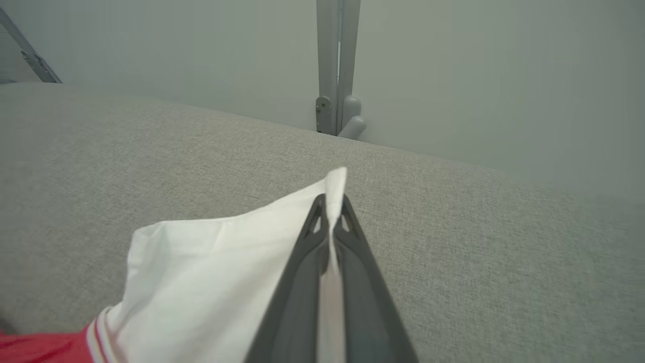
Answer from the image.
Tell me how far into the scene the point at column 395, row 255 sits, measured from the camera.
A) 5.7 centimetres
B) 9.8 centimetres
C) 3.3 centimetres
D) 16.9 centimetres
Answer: D
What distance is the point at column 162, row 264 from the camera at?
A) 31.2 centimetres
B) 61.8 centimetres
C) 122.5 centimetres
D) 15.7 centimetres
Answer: D
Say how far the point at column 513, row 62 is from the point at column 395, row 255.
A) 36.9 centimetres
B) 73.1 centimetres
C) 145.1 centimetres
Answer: A
